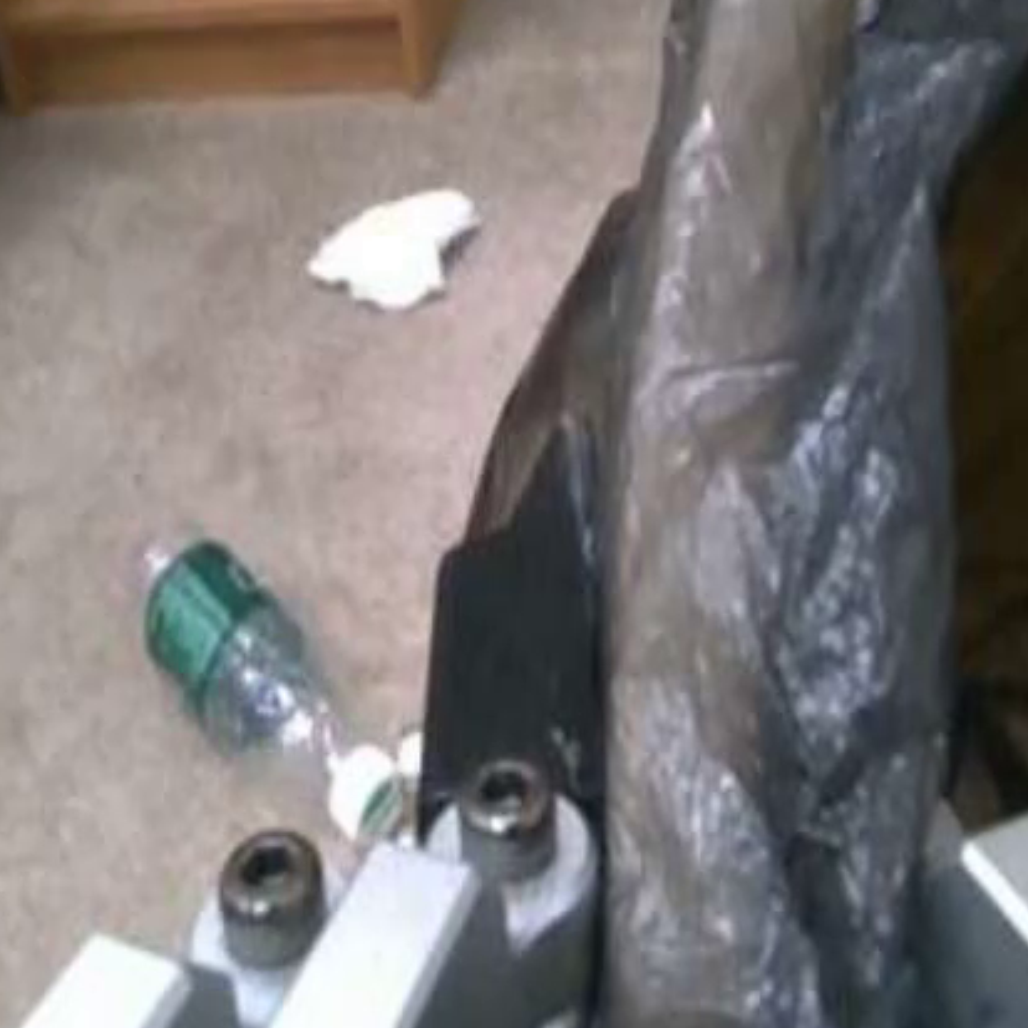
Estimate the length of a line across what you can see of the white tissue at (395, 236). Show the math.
Physical span ≈ 9.3 cm
Opposite edges: (362, 301), (419, 191)
Span in pixels = sqrt((419 - 362)^2 + (301 - 191)^2) = 124 px
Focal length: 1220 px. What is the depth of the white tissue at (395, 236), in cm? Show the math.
Depth = focal length * physical span / span in pixels = 1220 * 9.3 / 124 = 91.5 cm
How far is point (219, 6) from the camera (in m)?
1.07
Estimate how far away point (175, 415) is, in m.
0.79
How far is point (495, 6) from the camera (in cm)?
116.9
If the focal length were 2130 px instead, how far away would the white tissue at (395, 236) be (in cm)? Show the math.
Depth = focal length * physical span / span in pixels = 2130 * 9.3 / 124 = 159.8 cm
